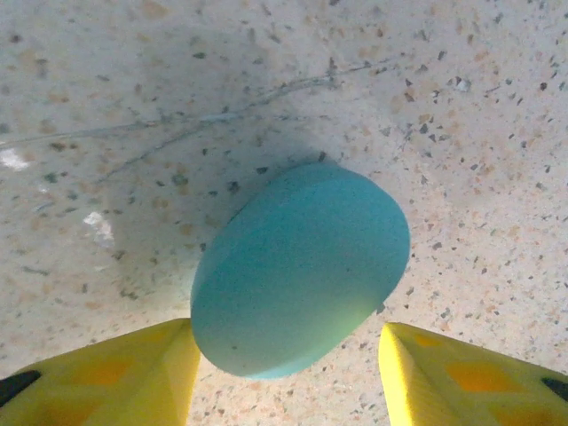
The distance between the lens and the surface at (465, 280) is 5 inches.
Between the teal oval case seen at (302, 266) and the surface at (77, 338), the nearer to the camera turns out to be the teal oval case seen at (302, 266).
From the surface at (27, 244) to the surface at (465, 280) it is 5 inches.
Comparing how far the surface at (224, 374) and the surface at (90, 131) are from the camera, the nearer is the surface at (90, 131).
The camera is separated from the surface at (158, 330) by 3 inches.
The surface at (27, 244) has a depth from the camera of 4 inches.
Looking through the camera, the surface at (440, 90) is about 4 inches away.
